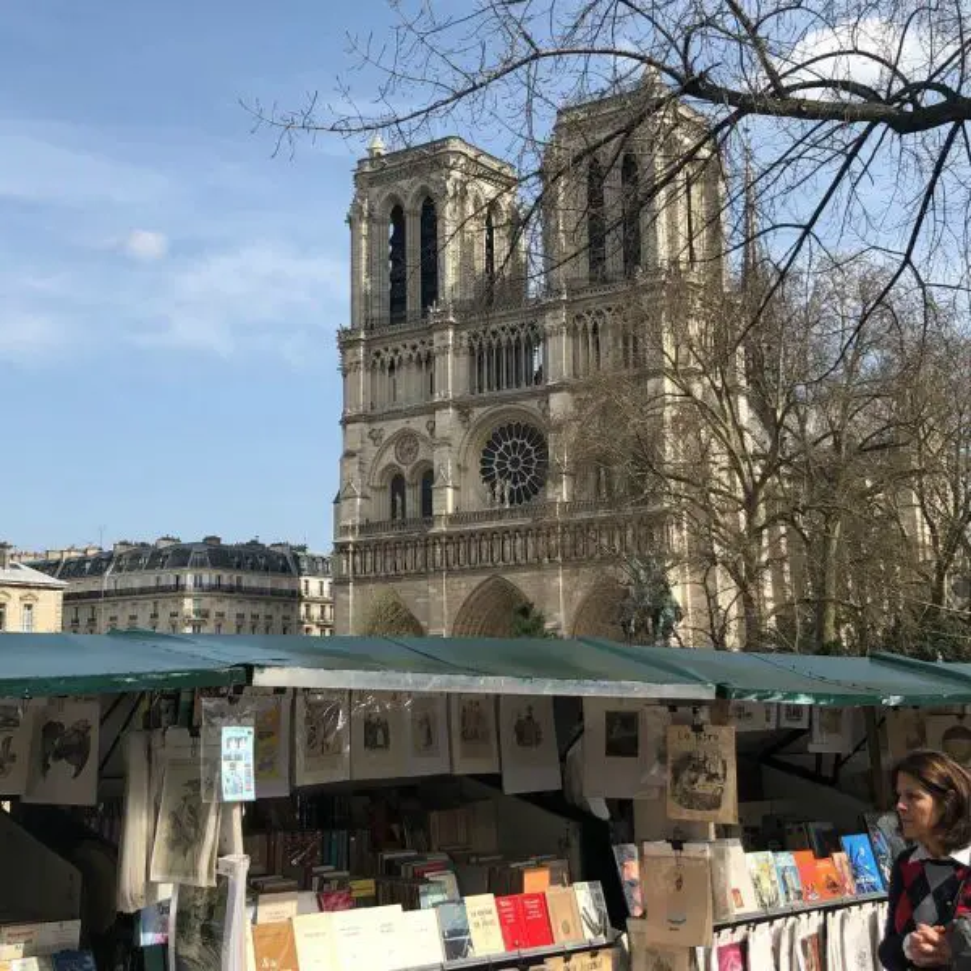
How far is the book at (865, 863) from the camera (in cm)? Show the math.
Edge pixels: (853, 834), (872, 893)
Physical span ≈ 29.4 cm
Span in pixels = sqrt((872 - 853)^2 + (893 - 834)^2) = 62 px
Focal length ≈ 1350 px
Distance = focal length * physical span / span in pixels = 1350 * 29.4 / 62 = 640.2 cm
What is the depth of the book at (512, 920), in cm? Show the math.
Edge pixels: (506, 895), (516, 950)
Physical span ≈ 21.4 cm
Span in pixels = sqrt((516 - 506)^2 + (950 - 895)^2) = 56 px
Distance = focal length * physical span / span in pixels = 1350 * 21.4 / 56 = 515.9 cm
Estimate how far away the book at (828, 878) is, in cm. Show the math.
Edge pixels: (827, 857), (832, 898)
Physical span ≈ 19.2 cm
Span in pixels = sqrt((832 - 827)^2 + (898 - 857)^2) = 41 px
Distance = focal length * physical span / span in pixels = 1350 * 19.2 / 41 = 632.2 cm
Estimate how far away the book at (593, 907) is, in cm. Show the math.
Edge pixels: (585, 881), (599, 939)
Physical span ≈ 24.0 cm
Span in pixels = sqrt((599 - 585)^2 + (939 - 881)^2) = 60 px
Distance = focal length * physical span / span in pixels = 1350 * 24.0 / 60 = 540.0 cm
